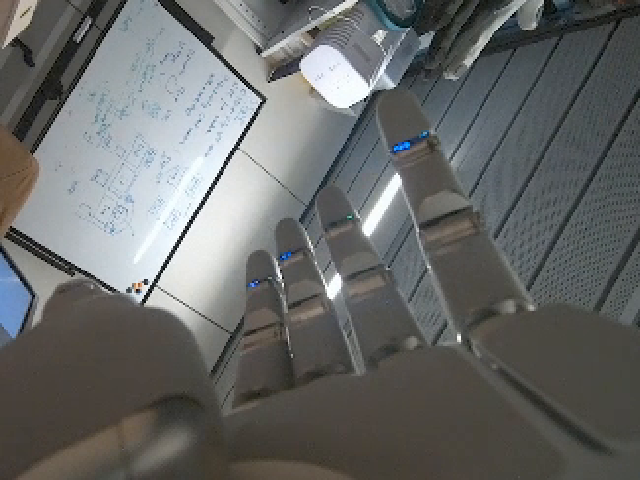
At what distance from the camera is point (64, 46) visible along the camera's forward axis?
179.6 centimetres

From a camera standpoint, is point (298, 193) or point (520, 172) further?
point (298, 193)

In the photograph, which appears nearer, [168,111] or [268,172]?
[168,111]

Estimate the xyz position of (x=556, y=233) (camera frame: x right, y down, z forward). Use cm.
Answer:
(74.7, -1.4, 165.8)

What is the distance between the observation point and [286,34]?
214.0 cm

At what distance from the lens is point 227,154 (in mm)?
2235

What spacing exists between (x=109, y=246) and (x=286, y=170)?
3.891 ft

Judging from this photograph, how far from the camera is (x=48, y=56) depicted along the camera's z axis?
1.818 metres

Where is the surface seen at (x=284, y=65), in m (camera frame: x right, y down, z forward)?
(-0.219, -0.880, 2.475)

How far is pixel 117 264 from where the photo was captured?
2.010m

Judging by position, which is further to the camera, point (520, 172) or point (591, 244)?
point (520, 172)

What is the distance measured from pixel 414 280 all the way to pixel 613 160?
720 millimetres

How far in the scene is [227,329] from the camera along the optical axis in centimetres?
266.4

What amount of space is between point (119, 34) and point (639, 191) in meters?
1.993

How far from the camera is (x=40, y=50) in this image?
5.907 ft

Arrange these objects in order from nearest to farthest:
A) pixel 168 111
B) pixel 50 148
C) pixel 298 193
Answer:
pixel 50 148 < pixel 168 111 < pixel 298 193

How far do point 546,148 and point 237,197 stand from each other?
4.916 feet

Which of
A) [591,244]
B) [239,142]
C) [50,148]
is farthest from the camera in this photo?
[239,142]

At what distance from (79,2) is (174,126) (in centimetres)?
66.2

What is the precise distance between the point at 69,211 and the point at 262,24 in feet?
4.330

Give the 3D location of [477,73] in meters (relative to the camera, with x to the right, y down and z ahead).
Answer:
(0.733, -0.746, 2.429)

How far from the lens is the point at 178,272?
2454 millimetres

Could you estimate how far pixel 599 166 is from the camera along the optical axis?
1687mm
